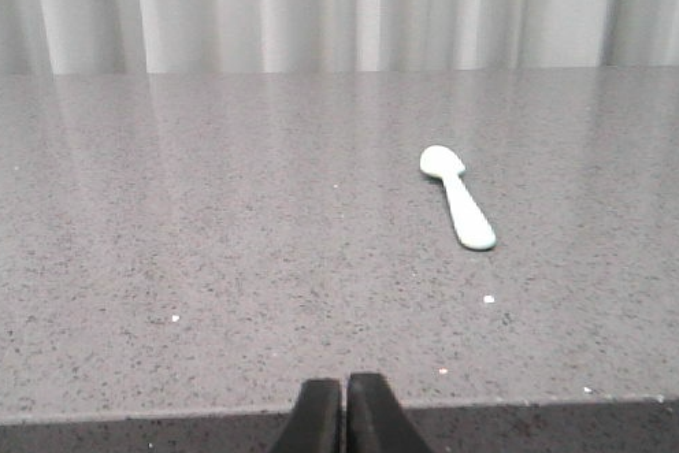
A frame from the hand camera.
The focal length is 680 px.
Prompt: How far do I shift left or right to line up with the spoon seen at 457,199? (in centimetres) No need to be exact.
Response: Right: 8 centimetres.

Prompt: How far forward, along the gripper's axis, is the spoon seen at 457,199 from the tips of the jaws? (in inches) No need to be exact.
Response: Approx. 13 inches.

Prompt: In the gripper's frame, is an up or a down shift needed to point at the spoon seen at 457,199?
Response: Down.

